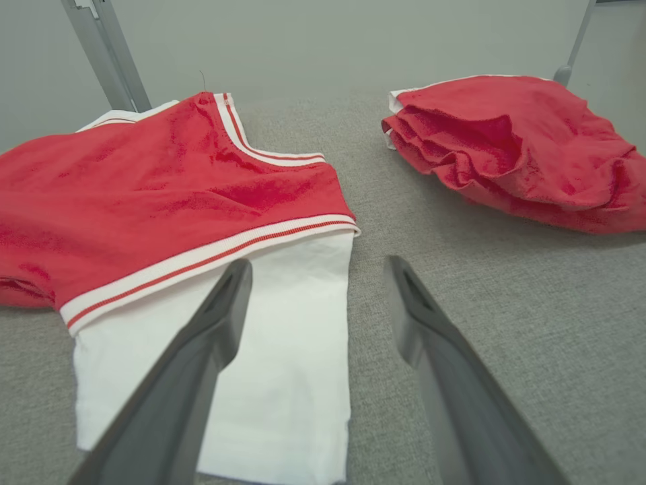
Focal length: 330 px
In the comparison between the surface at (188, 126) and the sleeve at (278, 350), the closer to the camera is the sleeve at (278, 350).
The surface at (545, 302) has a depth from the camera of 17.5 cm.
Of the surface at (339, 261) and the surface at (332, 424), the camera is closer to the surface at (332, 424).
